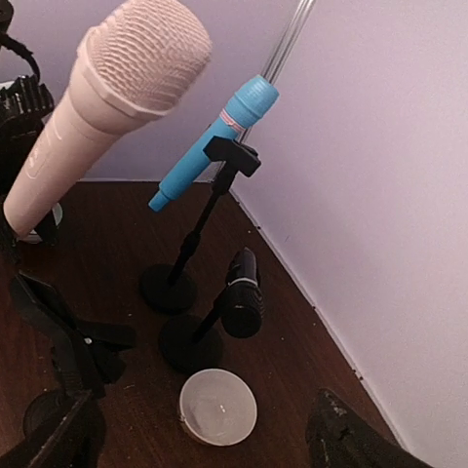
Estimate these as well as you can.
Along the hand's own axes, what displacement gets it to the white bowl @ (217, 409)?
1.1 in right, 13.3 in down and 9.6 in forward
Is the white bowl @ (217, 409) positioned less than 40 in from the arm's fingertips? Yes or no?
Yes
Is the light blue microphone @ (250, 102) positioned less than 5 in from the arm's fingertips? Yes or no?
No
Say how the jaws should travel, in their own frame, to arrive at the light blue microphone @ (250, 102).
2.2 in right, 3.1 in up and 12.7 in forward
